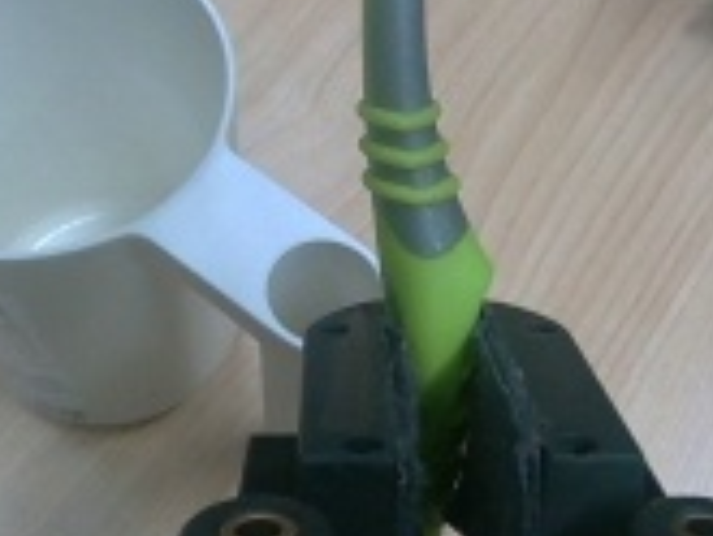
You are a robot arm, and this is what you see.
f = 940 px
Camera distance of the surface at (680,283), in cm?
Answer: 28.0 cm.
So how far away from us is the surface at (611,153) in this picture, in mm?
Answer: 301 mm.
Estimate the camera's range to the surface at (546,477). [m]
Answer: 0.077 m.
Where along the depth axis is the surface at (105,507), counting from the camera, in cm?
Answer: 23.3 cm.
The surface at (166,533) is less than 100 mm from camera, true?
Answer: Nope.
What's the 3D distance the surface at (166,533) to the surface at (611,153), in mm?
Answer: 178 mm.
